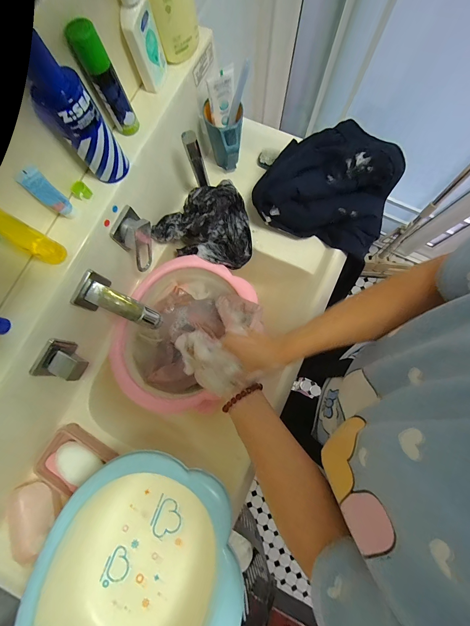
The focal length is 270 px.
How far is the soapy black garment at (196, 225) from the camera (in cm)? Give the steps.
Opposite edges: (151, 229), (250, 229)
Physical size ~ 19.9 cm
Size in pixels = 250 - 151 = 99 px
Distance from the camera = focal length * physical size / size in pixels = 270 * 19.9 / 99 = 54.3 cm
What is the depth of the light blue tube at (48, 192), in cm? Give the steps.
Opposite edges: (21, 170), (70, 217)
Physical size ~ 9.0 cm
Size in pixels = sqrt((70 - 21)**2 + (217 - 170)**2) = 68 px
Distance from the camera = focal length * physical size / size in pixels = 270 * 9.0 / 68 = 35.7 cm
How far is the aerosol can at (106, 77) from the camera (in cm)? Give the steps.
Opposite edges: (73, 19), (130, 135)
Physical size ~ 17.3 cm
Size in pixels = sqrt((130 - 73)**2 + (135 - 19)**2) = 129 px
Distance from the camera = focal length * physical size / size in pixels = 270 * 17.3 / 129 = 36.2 cm
